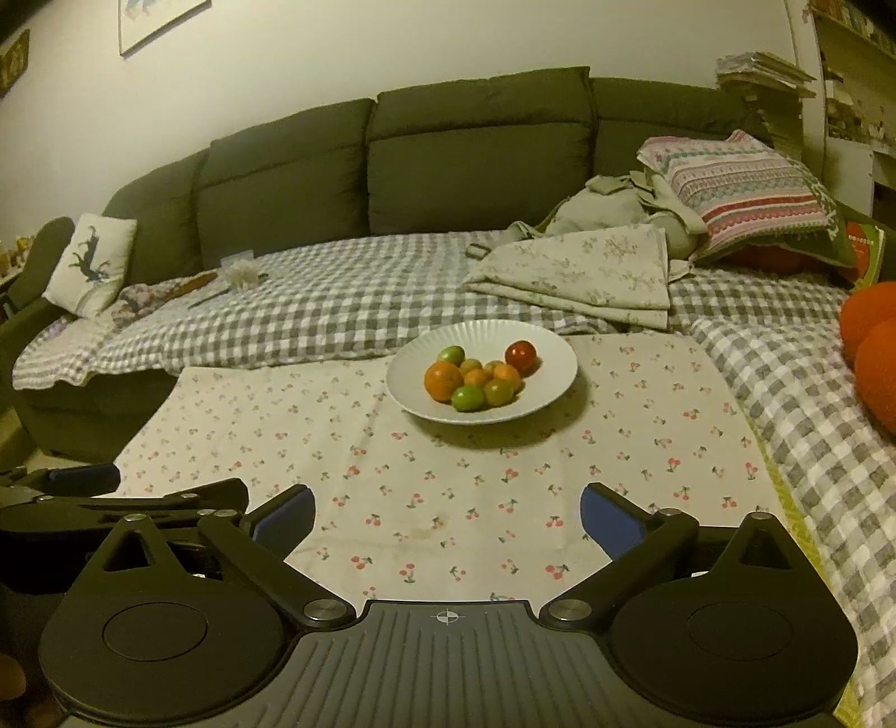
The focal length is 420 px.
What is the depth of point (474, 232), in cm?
94.0
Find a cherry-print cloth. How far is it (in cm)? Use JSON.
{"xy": [427, 512], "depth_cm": 34.8}
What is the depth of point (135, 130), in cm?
107.9
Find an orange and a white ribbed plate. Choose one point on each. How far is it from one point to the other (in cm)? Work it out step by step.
Orange: pixel (443, 377), depth: about 43.8 cm
White ribbed plate: pixel (483, 340), depth: about 53.2 cm
Offset across the image: about 7.1 cm
Depth offset = 53.2 - 43.8 = 9.4 cm
Total distance = sqrt(offset across the image^2 + depth offset^2) = sqrt(7.1^2 + 9.4^2) = 11.8 cm
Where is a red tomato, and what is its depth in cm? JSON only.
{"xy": [521, 355], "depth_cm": 46.3}
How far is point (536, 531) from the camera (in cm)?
31.3
